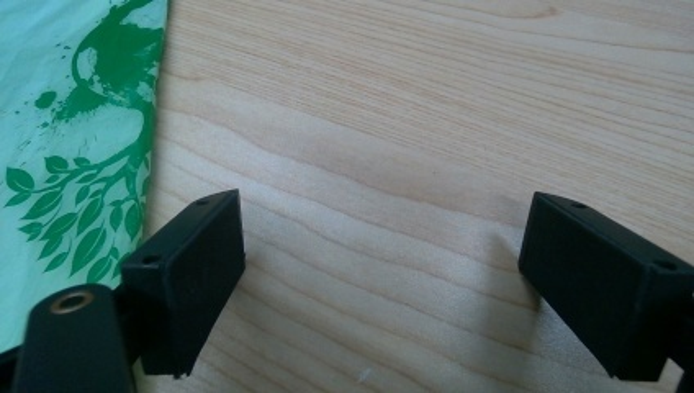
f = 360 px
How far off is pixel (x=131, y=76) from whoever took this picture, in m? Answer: 0.132 m or so.
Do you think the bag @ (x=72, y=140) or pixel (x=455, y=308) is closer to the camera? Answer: It looks like pixel (x=455, y=308) is nearer.
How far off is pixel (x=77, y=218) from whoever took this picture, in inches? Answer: That's 4.0 in.
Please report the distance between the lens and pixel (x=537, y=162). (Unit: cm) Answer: Somewhere near 11.6 cm.
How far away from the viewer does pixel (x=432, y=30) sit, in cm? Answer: It's about 14.8 cm away.
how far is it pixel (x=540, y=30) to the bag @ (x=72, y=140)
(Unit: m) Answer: About 0.183 m apart.
